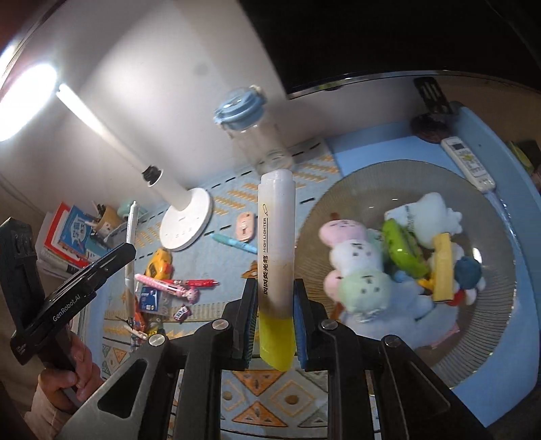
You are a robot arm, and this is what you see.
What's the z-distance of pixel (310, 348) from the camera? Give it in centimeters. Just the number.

6.9

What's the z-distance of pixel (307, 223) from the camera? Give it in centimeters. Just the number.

23.2

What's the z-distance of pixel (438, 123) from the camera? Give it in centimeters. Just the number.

29.2

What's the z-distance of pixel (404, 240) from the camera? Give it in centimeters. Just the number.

19.2

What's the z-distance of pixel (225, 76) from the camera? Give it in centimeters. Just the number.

27.4

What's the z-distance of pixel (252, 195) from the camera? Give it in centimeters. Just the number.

39.9

